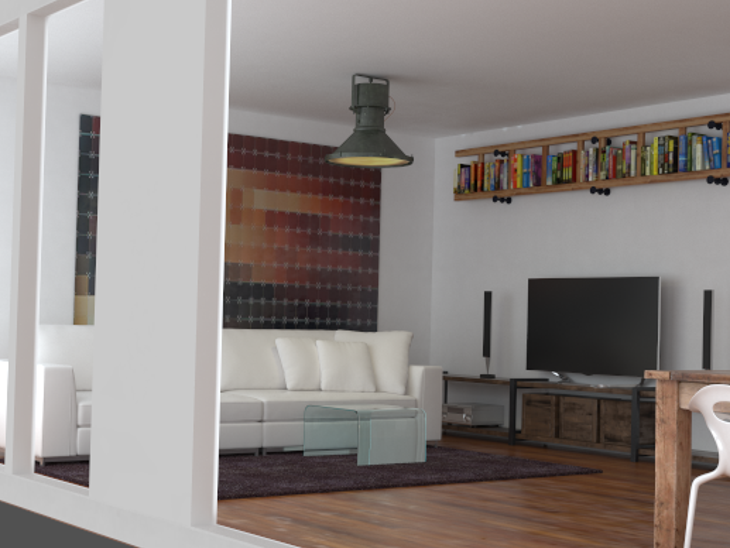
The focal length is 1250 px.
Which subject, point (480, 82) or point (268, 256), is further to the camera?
point (268, 256)

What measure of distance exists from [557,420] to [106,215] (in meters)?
5.15

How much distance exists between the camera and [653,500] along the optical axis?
670cm

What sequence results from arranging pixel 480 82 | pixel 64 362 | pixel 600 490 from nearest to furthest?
pixel 600 490 < pixel 64 362 < pixel 480 82

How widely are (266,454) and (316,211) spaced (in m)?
2.59

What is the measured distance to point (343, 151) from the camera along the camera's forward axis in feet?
26.2

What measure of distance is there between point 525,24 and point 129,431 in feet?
10.9

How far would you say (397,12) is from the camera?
21.4 feet

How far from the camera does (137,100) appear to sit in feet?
15.6

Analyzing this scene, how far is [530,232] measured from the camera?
9997 mm

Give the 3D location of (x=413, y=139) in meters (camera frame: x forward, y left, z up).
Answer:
(10.75, -0.40, 1.15)

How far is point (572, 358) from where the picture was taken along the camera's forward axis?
30.6ft

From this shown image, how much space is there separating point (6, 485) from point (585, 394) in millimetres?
4954

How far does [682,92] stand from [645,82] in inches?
17.9

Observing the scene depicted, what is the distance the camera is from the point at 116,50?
4915mm

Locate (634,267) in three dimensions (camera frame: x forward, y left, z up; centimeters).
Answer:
(918, -194, 4)

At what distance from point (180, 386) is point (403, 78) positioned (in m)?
4.31

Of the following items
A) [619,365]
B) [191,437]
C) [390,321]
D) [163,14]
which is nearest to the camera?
[191,437]

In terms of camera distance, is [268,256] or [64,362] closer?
[64,362]

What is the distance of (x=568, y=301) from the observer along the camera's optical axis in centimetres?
939

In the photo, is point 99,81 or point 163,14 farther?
point 99,81

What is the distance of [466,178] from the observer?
10.3m

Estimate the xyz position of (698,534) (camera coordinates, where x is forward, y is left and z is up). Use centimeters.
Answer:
(562, -147, -115)
